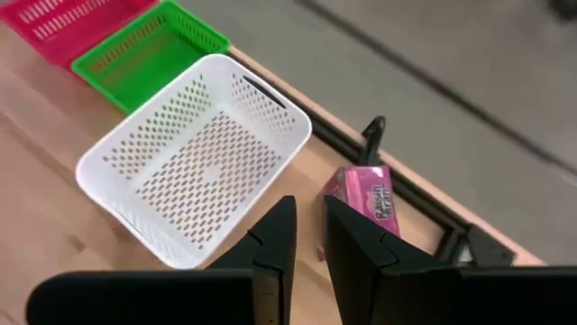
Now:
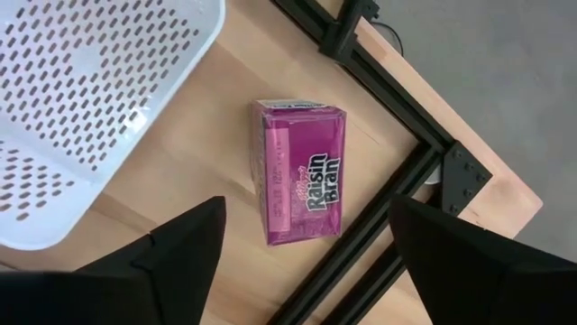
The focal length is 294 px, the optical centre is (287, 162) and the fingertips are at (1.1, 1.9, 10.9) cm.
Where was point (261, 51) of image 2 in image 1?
[319, 168]
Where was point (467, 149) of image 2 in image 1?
[484, 230]
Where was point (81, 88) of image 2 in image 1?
[210, 194]
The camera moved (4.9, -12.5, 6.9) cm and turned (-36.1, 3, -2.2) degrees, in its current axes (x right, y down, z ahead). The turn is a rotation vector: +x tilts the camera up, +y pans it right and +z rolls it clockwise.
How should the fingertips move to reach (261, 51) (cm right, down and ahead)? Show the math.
In image 1: (319, 168)
Lens distortion: small
With the camera's turn undone = (319, 168) rotated by (36.1, -3, 2.2) degrees = (312, -41)
Shift in y = -41 - 51 = -92 px
Pixels from centre = -41 - 162 = -203 px
Depth = (focal length * move down - pixels from centre * move ahead) / shift = (294 * (-12.5) - (-203) * 6.9) / (-92) = (-3675 - (-1400.7)) / (-92) = -2274.3 / (-92) = 24.7 cm
Right of the camera = (x - centre x) * depth / focal length = (261 - 287) * 24.7 / 294 = -2.2 cm
Down from the camera = (y - centre y) * depth / focal length = (51 - 162) * 24.7 / 294 = -9.3 cm
From the fingertips = (right, down, depth) - fingertips = (-2.2, -9.3, 24.7) - (1.1, 1.9, 10.9) = (-3.3, -11.2, 13.8) cm
Between the fingers? no
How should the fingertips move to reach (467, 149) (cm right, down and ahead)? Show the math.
In image 1: (484, 230)
Lens distortion: small
With the camera's turn undone = (484, 230) rotated by (36.1, -3, 2.2) degrees = (472, 45)
Shift in y = 45 - 149 = -104 px
Pixels from centre = 45 - 162 = -117 px
Depth = (focal length * move down - pixels from centre * move ahead) / shift = (294 * (-12.5) - (-117) * 6.9) / (-104) = (-3675 - (-807.3)) / (-104) = -2867.7 / (-104) = 27.6 cm
Right of the camera ≈ 17.1 cm
Down from the camera ≈ -1.2 cm
From the fingertips = (right, down, depth) - fingertips = (17.1, -1.2, 27.6) - (1.1, 1.9, 10.9) = (16.0, -3.1, 16.7) cm
Between the fingers? no
